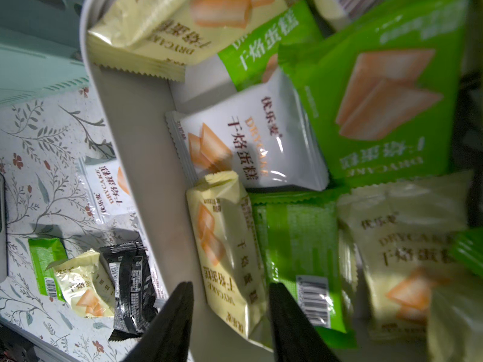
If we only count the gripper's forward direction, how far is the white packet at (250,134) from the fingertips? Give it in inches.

1.1 inches or so.

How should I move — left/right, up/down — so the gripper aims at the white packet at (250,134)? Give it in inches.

Just 0.3 inches right and 2.5 inches up.

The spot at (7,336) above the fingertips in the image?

No.

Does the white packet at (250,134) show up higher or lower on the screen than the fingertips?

In the image, the white packet at (250,134) appears higher than the fingertips.

